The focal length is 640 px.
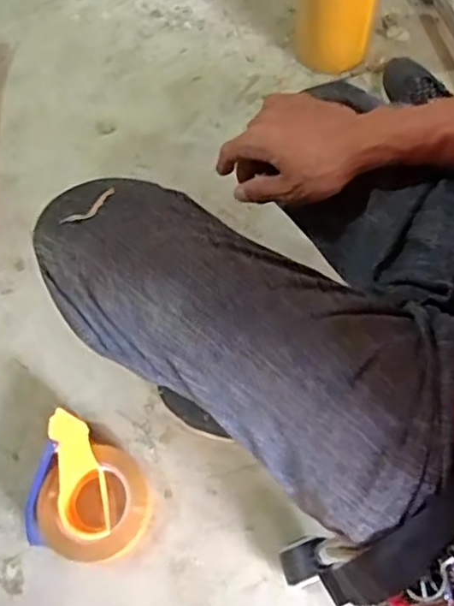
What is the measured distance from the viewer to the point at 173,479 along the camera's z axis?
2.712 ft

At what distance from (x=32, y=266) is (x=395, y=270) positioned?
0.606 m

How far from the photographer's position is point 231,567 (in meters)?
0.786

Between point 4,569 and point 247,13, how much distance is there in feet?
3.145

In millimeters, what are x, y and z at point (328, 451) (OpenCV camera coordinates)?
(66, 94, 416)

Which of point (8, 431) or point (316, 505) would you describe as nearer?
point (316, 505)

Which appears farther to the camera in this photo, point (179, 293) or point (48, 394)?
point (48, 394)

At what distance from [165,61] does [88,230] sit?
2.672 ft

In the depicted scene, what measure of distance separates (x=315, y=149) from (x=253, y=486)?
478mm

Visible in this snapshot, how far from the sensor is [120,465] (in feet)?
2.661

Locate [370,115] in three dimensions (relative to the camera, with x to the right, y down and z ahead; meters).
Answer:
(0.121, -0.157, 0.518)

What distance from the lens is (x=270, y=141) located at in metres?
0.531

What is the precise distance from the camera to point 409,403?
416 millimetres

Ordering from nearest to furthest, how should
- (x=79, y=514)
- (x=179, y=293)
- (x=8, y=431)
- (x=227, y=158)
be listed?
(x=179, y=293)
(x=227, y=158)
(x=79, y=514)
(x=8, y=431)

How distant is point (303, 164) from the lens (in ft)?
1.720

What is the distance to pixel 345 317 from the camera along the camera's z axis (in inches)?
17.10

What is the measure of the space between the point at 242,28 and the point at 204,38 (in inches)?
2.79

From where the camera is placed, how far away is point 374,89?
3.530ft

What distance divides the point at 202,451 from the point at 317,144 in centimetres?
47.7

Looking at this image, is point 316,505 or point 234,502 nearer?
point 316,505

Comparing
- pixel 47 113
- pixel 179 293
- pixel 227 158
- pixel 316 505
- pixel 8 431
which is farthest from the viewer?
pixel 47 113

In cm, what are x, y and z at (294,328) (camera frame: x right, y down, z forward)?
(4.3, 1.5, 40.7)

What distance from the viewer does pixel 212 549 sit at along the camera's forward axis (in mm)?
793
